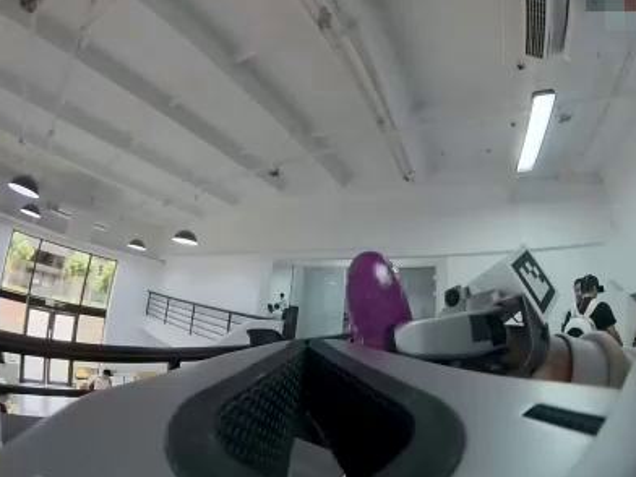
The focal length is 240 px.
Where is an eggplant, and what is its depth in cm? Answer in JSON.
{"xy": [377, 297], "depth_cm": 17.6}
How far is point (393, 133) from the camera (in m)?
2.701
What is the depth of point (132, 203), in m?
5.553
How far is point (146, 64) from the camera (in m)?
2.416
